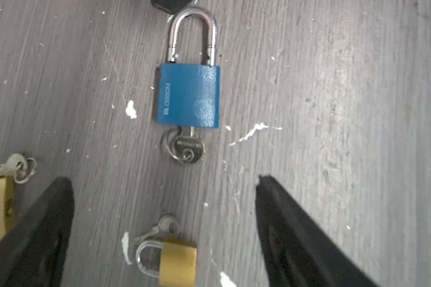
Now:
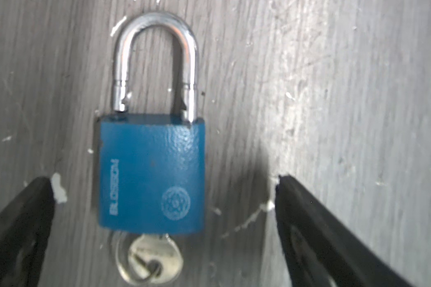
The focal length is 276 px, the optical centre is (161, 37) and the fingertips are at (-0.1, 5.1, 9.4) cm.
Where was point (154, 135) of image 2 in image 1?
[191, 70]
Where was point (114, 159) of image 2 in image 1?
[167, 83]
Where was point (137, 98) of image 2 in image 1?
[181, 57]
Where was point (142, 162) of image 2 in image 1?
[183, 85]
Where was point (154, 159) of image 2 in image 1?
[190, 83]
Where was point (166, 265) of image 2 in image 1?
[196, 153]
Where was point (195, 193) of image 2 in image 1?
[213, 104]
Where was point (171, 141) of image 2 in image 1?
[200, 73]
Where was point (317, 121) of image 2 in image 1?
[291, 74]
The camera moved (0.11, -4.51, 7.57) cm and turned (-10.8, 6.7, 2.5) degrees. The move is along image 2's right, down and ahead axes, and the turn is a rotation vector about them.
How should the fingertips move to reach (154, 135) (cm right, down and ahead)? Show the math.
In image 1: (191, 70)
Lens distortion: small
With the camera's turn undone = (191, 70) rotated by (10.8, -6.7, -2.5) degrees = (159, 17)
Shift in y = 17 - 135 = -118 px
Pixels from centre = 17 - 37 = -20 px
Depth = (focal length * move down - pixels from centre * move ahead) / shift = (276 * (-4.51) - (-20) * 7.57) / (-118) = (-1244.76 - (-151.4)) / (-118) = -1093.36 / (-118) = 9.3 cm
Right of the camera: about -0.2 cm
Down from the camera: about 3.1 cm
Offset = (right, down, depth) - fingertips = (-0.2, 3.1, 9.3) - (-0.1, 5.1, 9.4) = (-0.1, -2.0, -0.1) cm
Between the fingers? no
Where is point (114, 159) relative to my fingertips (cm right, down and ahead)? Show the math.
In image 1: (167, 83)
Lens distortion: small
With the camera's turn undone = (167, 83) rotated by (10.8, -6.7, -2.5) degrees = (136, 31)
Shift in y = 31 - 159 = -128 px
Pixels from centre = 31 - 37 = -6 px
Depth = (focal length * move down - pixels from centre * move ahead) / shift = (276 * (-4.51) - (-6) * 7.57) / (-128) = (-1244.76 - (-45.42)) / (-128) = -1199.34 / (-128) = 9.4 cm
Right of the camera: about -1.6 cm
Down from the camera: about 3.8 cm
Offset = (right, down, depth) - fingertips = (-1.6, 3.8, 9.4) - (-0.1, 5.1, 9.4) = (-1.5, -1.3, 0.0) cm
Between the fingers? maybe
